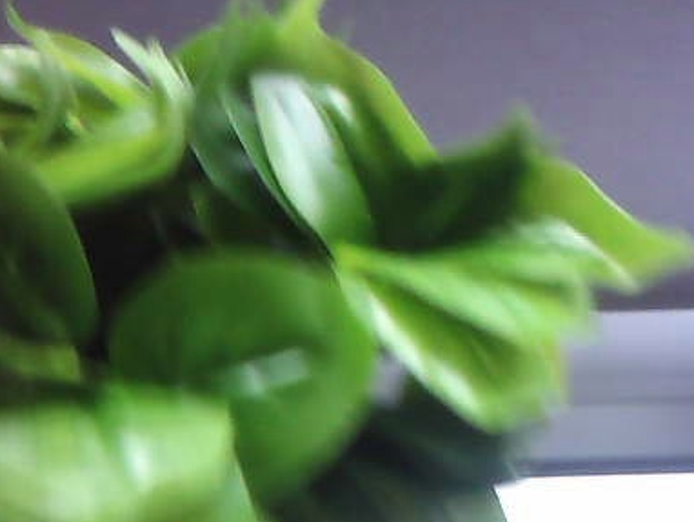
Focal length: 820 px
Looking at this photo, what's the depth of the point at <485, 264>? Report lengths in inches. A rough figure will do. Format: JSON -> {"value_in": 7}
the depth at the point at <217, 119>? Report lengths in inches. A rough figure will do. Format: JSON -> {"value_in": 7}
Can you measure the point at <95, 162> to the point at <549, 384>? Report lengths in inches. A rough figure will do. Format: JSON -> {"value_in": 4}
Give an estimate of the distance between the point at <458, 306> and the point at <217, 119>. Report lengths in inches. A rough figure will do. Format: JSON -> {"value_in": 3}
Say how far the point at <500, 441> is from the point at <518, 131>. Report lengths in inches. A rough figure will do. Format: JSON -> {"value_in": 3}
